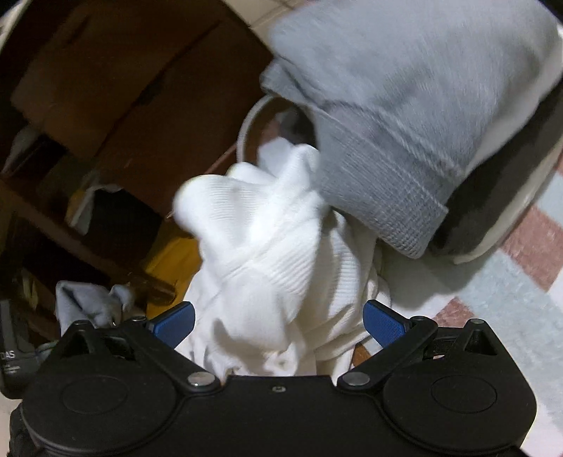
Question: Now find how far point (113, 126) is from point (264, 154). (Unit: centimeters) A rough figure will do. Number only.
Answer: 27

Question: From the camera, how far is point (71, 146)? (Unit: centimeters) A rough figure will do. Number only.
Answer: 33

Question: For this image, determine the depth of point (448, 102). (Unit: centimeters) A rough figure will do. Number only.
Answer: 9

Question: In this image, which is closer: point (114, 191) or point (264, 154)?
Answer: point (264, 154)

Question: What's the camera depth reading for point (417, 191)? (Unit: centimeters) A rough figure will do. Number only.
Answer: 12

